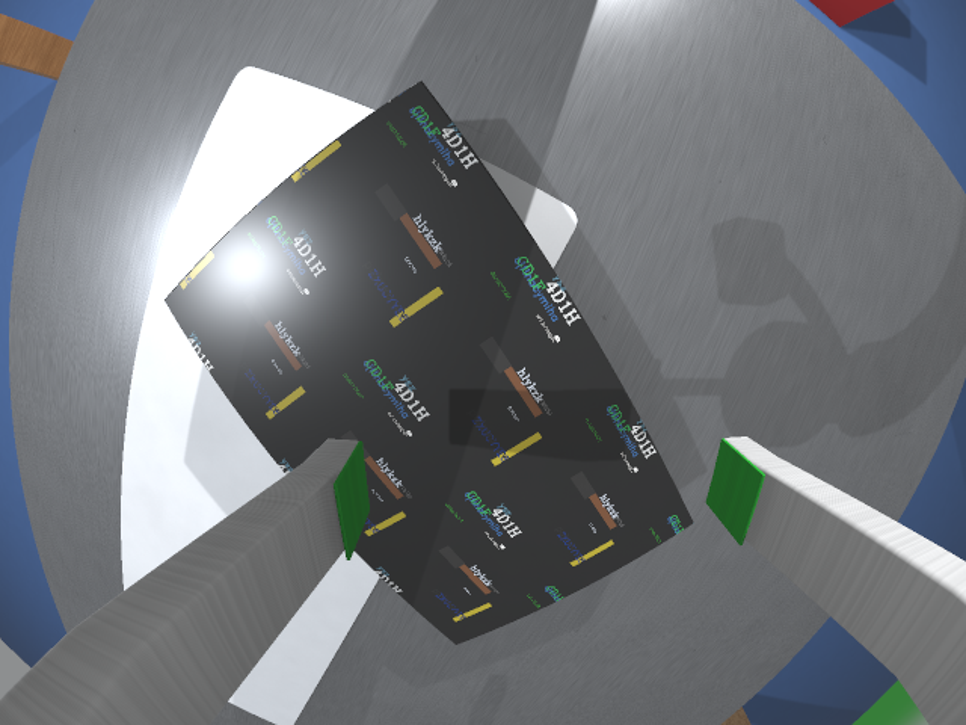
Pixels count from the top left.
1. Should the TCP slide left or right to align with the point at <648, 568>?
Going by the photo, right.
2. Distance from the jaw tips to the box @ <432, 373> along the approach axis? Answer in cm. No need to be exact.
5 cm.
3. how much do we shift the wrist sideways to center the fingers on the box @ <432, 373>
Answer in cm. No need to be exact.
About 4 cm left, I think.
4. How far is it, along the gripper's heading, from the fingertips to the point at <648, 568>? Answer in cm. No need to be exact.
Estimated 11 cm.
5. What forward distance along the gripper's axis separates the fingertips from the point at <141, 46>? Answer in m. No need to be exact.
About 0.11 m, forward only.
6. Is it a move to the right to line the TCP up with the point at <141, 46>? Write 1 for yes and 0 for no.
0
